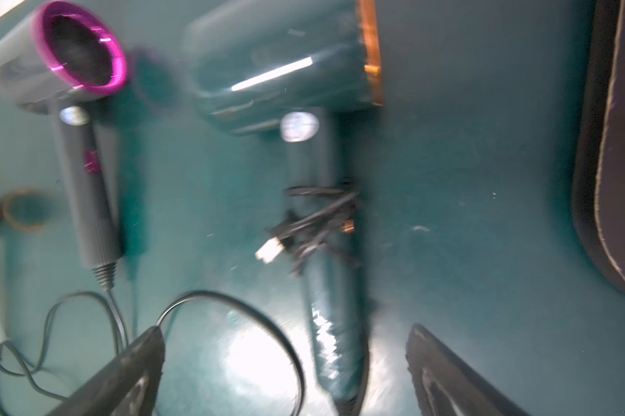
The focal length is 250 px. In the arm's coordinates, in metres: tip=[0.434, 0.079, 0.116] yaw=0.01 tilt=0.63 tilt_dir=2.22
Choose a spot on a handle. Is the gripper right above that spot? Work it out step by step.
Handle: pixel (333, 328)
Where the gripper would land: (324, 290)
Error right in the image ~ 0.005 m
Error up in the image ~ -0.022 m
Image right, in the arm's axes = (cos(yaw), sin(yaw)) = (cos(0.01), sin(0.01)) = (1.000, 0.010)
Image up, in the arm's axes = (-sin(yaw), cos(yaw)) = (-0.010, 1.000)
Move = error right * image right + error up * image up = 0.005 * (1.000, 0.010) + (-0.022) * (-0.010, 1.000) = (0.005, -0.022) m
Target = tip + move = (0.434, 0.079) + (0.005, -0.022) = (0.439, 0.057) m
Length of the move = sqrt(0.005**2 + (-0.022)**2) = 0.023 m
Lined up (within 0.02 m)? 0.023 >= 0.02, so no
